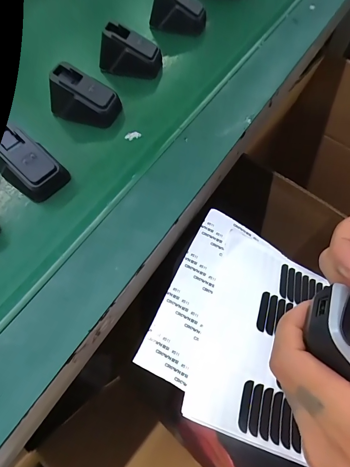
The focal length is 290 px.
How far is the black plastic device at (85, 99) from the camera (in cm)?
30.0
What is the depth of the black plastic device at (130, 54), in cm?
33.9
